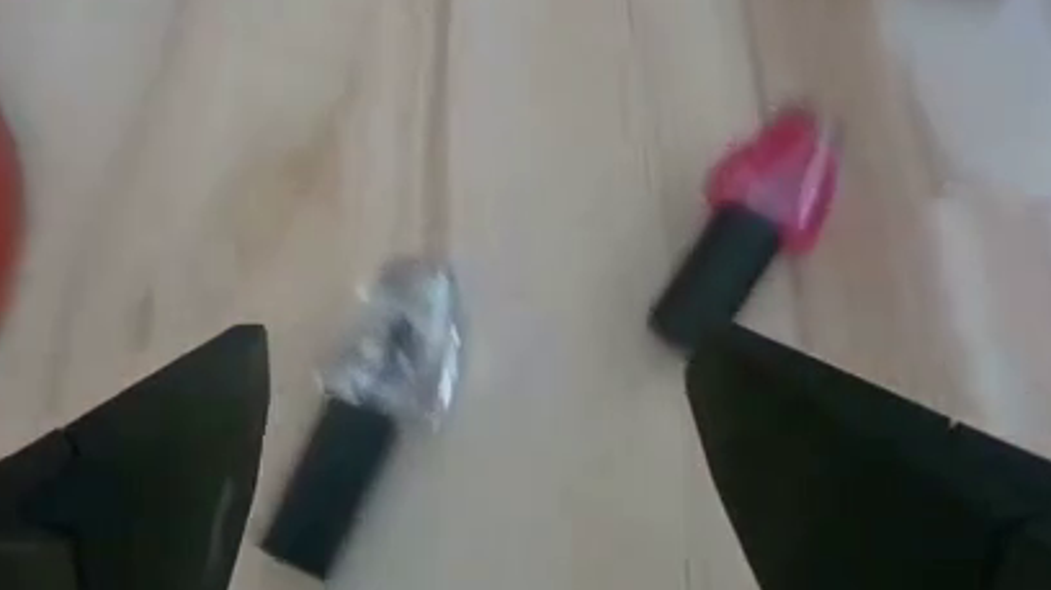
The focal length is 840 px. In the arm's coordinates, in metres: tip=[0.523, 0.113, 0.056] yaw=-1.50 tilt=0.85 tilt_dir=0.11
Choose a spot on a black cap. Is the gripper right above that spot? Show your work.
Black cap: at (364, 421)
Spot straight below the gripper: (478, 462)
Offset right in the picture ~ -0.022 m
Offset up in the picture ~ 0.005 m
Picture right, in the arm's axes = (cos(yaw), sin(yaw)) = (cos(-1.50), sin(-1.50)) = (0.071, -0.997)
Picture up, in the arm's axes = (-sin(yaw), cos(yaw)) = (0.997, 0.071)
Move = offset right * picture right + offset up * picture up = -0.022 * (0.071, -0.997) + 0.005 * (0.997, 0.071) = (0.003, 0.022) m
New position = tip + move = (0.523, 0.113) + (0.003, 0.022) = (0.526, 0.135) m
Length of the move = sqrt(0.003**2 + 0.022**2) = 0.022 m
Lined up (within 0.02 m)? 0.022 >= 0.02, so no
